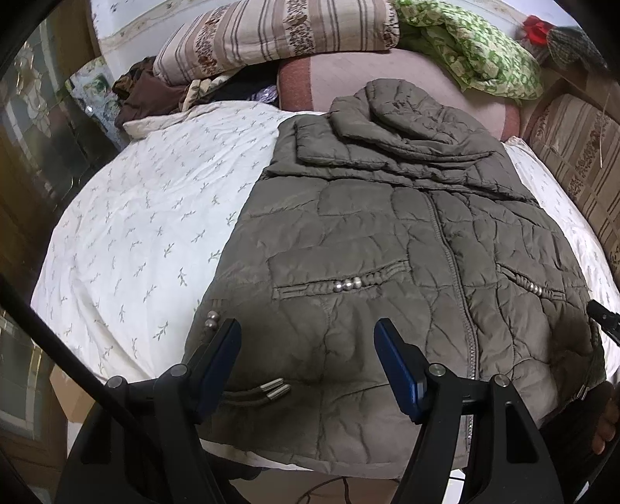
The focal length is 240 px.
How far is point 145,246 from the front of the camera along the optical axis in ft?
0.996

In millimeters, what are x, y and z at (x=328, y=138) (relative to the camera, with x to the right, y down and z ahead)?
(30, -179, 319)

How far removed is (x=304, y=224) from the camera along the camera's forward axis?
0.891 feet

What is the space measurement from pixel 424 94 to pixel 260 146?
35.9cm

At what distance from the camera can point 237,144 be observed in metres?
0.471

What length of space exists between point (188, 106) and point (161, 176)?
32.6 cm

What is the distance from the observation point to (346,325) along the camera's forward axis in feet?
0.648

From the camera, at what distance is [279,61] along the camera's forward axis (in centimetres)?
54.4

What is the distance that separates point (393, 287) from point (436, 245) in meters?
0.082

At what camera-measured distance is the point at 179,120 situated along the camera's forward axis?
57.8 cm

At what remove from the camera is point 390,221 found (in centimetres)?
26.8

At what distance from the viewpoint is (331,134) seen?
323mm

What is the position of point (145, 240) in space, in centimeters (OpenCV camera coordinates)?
(-25.5, -2.9, 31.2)

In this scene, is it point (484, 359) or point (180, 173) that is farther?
point (180, 173)

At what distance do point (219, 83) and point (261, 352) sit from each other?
781 mm

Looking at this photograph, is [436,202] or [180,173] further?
[180,173]

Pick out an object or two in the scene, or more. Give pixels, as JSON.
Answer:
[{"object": "green quilt", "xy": [484, 58]}]
